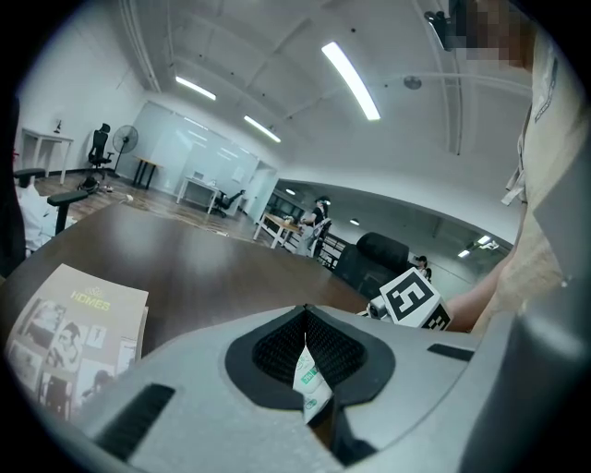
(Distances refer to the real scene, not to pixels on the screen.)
1. how far is it pixel (x=208, y=186) to pixel (x=426, y=228)
Answer in a sentence.
The Euclidean distance from pixel (x=208, y=186) to pixel (x=426, y=228) measures 25.1 ft.
2. how far is it pixel (x=211, y=290) to pixel (x=272, y=200)
Answer in a sentence.
The Euclidean distance from pixel (x=211, y=290) to pixel (x=272, y=200) measures 17.6 ft.
3. how far is it pixel (x=219, y=240) to pixel (x=279, y=167)
Answer in a sentence.
The Euclidean distance from pixel (x=219, y=240) to pixel (x=279, y=167) measures 17.6 ft.
4. Please report the distance between the lens and pixel (x=219, y=240). Answer in a sentence.
Pixel (x=219, y=240) lies at roughly 1.8 ft from the camera.
5. From where the camera stands, is pixel (x=211, y=290) or pixel (x=279, y=167) closer? Answer in a sentence.
Of pixel (x=211, y=290) and pixel (x=279, y=167), the one in front from the camera's view is pixel (x=211, y=290).
6. What's the distance to pixel (x=197, y=310) from the camera position? Answer in a sentence.
From the lens, pixel (x=197, y=310) is about 0.7 ft away.
7. Which object has the greater depth, pixel (x=208, y=186) or pixel (x=426, y=228)? Answer in a sentence.
Looking at pixel (x=208, y=186) and pixel (x=426, y=228), the one further back is pixel (x=426, y=228).
